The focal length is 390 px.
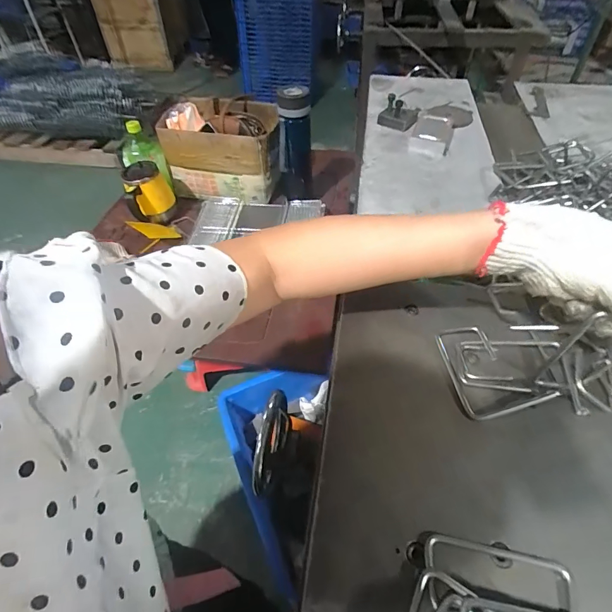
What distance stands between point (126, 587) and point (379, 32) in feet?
6.171

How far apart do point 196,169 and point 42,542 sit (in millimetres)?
965

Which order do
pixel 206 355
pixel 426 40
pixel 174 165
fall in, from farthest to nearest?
1. pixel 426 40
2. pixel 174 165
3. pixel 206 355

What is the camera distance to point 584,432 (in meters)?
0.360

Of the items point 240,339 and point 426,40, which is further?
point 426,40

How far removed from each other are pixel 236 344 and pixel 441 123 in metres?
0.591

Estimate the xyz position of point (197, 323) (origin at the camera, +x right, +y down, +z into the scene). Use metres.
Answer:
(-0.083, 0.013, 0.296)

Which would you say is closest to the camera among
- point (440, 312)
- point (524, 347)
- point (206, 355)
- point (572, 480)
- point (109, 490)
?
point (109, 490)

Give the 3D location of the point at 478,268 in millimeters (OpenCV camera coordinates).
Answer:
(146, -32, 325)

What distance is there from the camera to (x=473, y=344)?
1.383 ft

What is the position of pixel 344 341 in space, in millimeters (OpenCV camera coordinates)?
(42, 40, 427)

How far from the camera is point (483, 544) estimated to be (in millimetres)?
301

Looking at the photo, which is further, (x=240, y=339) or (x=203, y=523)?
(x=203, y=523)

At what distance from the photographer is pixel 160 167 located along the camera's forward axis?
3.287 ft

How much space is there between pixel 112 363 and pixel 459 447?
0.989ft

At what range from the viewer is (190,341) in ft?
1.002

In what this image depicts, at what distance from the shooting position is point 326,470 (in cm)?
33.7

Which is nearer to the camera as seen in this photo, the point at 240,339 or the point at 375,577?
the point at 375,577

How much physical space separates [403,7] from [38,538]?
2.166 metres

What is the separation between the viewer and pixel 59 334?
0.210 meters

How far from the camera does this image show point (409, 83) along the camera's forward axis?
0.928m

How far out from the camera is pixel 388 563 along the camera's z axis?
0.963 ft

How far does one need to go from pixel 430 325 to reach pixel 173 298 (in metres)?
0.291
